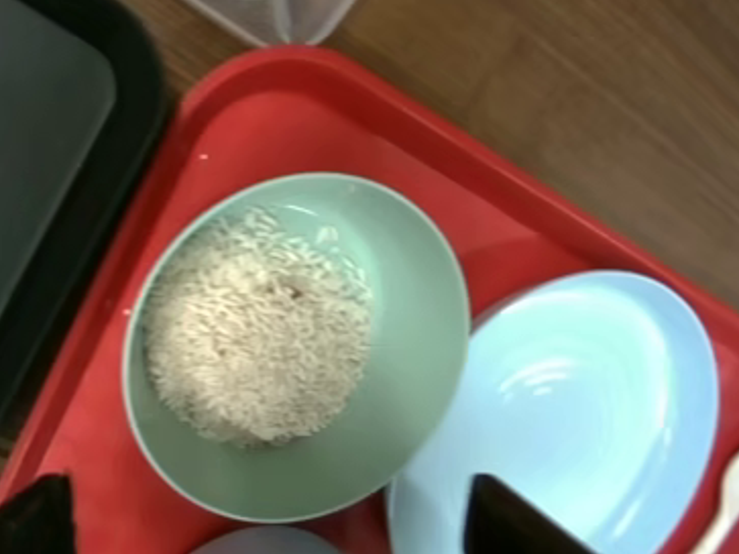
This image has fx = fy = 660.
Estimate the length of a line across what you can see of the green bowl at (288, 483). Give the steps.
True size ≈ 11.9 cm
Edges: (164, 478), (426, 216)
Size in pixels = √((426 − 164)² + (478 − 216)²) = 371 px
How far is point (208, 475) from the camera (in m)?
0.230
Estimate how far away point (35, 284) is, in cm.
22.0
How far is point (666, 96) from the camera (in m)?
0.295
